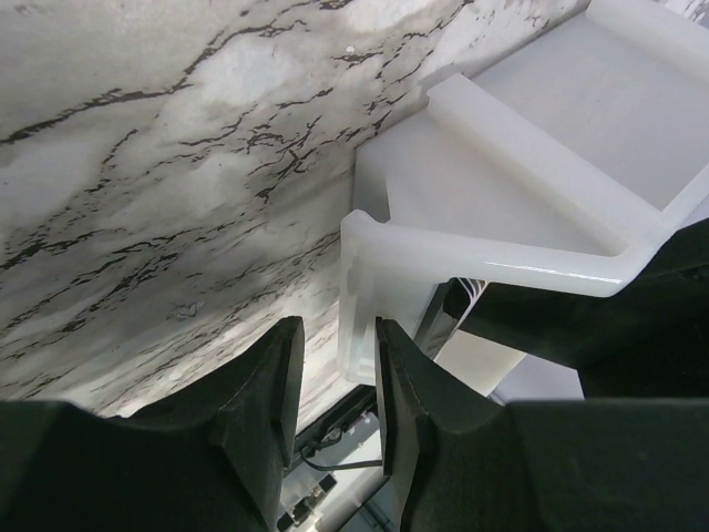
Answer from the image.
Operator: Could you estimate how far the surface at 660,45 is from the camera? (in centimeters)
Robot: 14.9
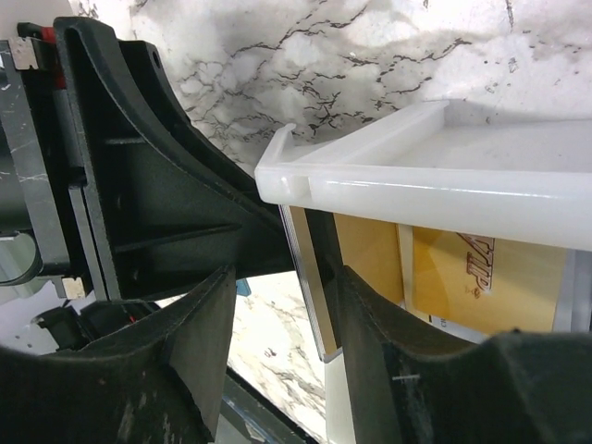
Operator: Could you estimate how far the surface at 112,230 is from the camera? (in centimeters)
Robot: 13.1
